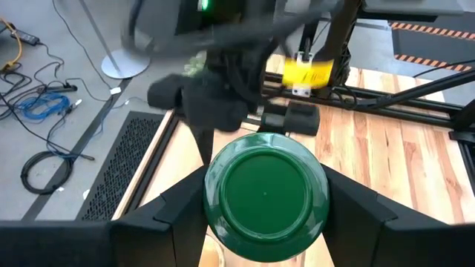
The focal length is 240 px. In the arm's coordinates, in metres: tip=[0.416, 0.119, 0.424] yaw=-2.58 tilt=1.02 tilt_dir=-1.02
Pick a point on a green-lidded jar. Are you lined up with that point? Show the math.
Green-lidded jar: at (266, 200)
Going straight down, the gripper lands at: (261, 177)
Error right in the picture ≈ -0.001 m
Error up in the picture ≈ -0.021 m
Picture right, in the arm's axes = (cos(yaw), sin(yaw)) = (cos(-2.58), sin(-2.58)) = (-0.846, -0.533)
Picture up, in the arm's axes = (-sin(yaw), cos(yaw)) = (0.533, -0.846)
Move = error right * picture right + error up * picture up = -0.001 * (-0.846, -0.533) + (-0.021) * (0.533, -0.846) = (-0.010, 0.018) m
New position = tip + move = (0.416, 0.119) + (-0.010, 0.018) = (0.406, 0.137) m
Distance to move = sqrt((-0.010)^2 + 0.018^2) = 0.021 m
Lined up (within 0.02 m)? 0.021 >= 0.02, so no
